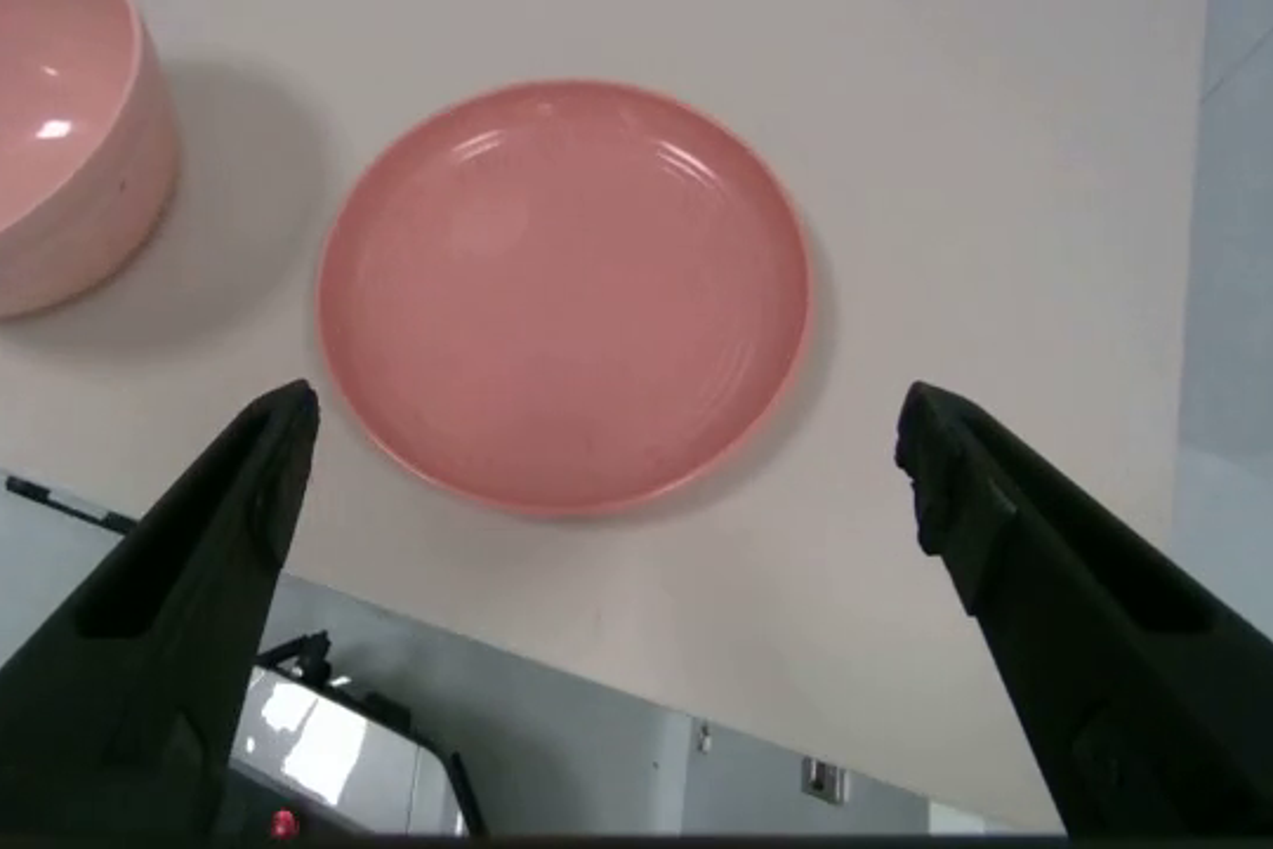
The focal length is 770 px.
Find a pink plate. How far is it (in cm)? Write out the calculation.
Location: (564, 288)
Edge pixels: (354, 190), (774, 400)
Size in the image = √((774 − 354)² + (400 − 190)²) = 470 px
Physical size ≈ 17.0 cm
Depth = focal length × physical size / size in the image = 770 × 17.0 / 470 = 27.9 cm
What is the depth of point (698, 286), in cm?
28.2
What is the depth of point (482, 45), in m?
0.335
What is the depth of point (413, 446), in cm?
26.4
